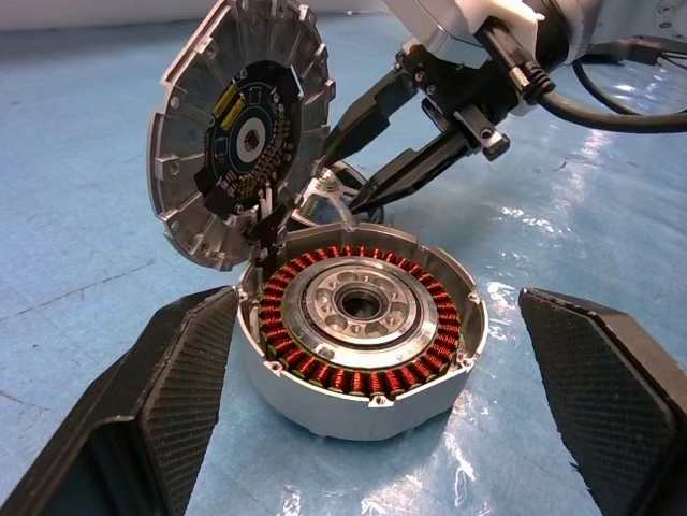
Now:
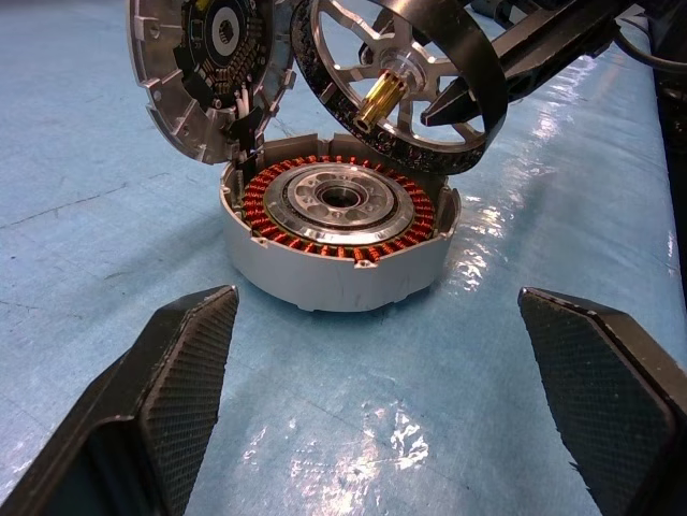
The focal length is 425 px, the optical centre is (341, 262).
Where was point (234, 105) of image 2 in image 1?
[257, 205]
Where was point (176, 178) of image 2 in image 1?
hidden
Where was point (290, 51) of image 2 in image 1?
[318, 143]
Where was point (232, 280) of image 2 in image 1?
[243, 384]
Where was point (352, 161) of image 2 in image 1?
[376, 254]
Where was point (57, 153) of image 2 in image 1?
[91, 222]
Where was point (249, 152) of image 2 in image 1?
[271, 247]
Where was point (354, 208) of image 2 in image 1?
[374, 320]
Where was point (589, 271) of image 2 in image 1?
hidden
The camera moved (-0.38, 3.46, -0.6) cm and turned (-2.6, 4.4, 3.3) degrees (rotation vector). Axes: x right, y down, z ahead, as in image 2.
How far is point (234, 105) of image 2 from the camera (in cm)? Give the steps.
In image 1: (257, 205)
Lens distortion: small
Without the rotation = (257, 205) rotated by (2.6, -4.4, -3.3) degrees = (218, 190)
Shift in y = 190 - 105 = 85 px
Pixels from centre = 190 - 262 = -72 px
Depth = (focal length * move down - pixels from centre * move ahead) / shift = (425 * 3.46 - (-72) * (-0.6)) / 85 = (1470.5 - 43.2) / 85 = 1427.3 / 85 = 16.8 cm
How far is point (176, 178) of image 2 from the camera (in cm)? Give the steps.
In image 1: hidden, so can't triangulate
Depth: about 21.7 cm
